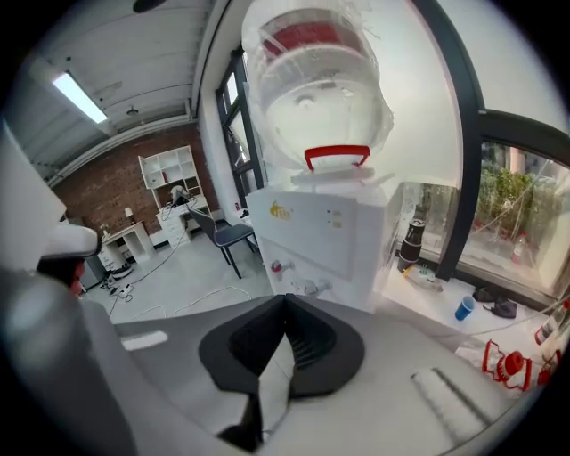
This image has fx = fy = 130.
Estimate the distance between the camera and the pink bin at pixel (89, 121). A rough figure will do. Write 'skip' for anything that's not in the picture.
skip

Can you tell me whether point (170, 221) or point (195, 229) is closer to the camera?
Point (170, 221)

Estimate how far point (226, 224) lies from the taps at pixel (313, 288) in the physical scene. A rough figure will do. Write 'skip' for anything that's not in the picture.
~3.0 m

